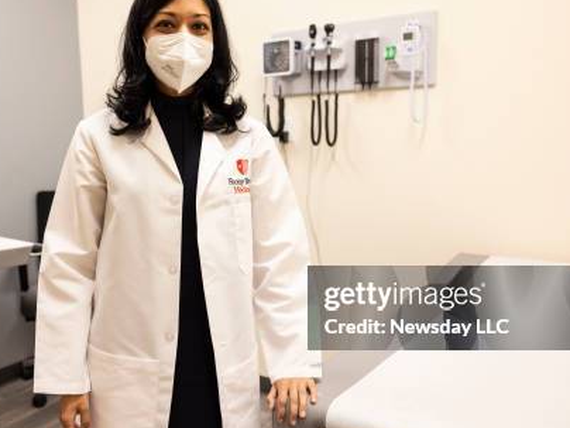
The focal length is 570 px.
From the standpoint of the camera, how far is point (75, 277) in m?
1.05

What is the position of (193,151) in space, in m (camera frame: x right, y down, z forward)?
(-0.18, -0.12, 1.11)

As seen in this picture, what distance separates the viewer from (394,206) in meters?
2.18

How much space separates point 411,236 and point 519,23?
0.80m

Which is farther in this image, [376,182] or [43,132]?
[43,132]

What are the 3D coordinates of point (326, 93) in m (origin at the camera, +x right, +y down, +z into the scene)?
(0.16, -0.47, 2.25)

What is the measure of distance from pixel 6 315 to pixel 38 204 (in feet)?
1.82

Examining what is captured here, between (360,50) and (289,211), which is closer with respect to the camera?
(289,211)

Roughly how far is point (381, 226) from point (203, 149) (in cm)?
125

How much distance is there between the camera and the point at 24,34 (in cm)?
255

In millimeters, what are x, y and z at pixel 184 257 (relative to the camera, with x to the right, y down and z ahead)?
(-192, 83, 1063)

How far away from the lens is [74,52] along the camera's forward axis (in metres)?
2.81

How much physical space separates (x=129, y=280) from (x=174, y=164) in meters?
0.23

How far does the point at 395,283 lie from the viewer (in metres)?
2.19

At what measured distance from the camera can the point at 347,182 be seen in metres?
2.26

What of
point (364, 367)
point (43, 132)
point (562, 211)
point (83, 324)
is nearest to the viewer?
point (83, 324)

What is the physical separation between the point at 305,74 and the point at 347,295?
88 cm

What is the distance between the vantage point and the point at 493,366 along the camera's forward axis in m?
1.38

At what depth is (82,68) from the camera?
9.38 ft

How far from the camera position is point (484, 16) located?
1.94 meters

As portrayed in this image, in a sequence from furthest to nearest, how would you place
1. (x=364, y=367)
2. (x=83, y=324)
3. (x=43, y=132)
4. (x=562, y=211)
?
(x=43, y=132) > (x=562, y=211) > (x=364, y=367) > (x=83, y=324)

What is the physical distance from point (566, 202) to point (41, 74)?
229 cm

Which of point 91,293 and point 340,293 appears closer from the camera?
point 91,293
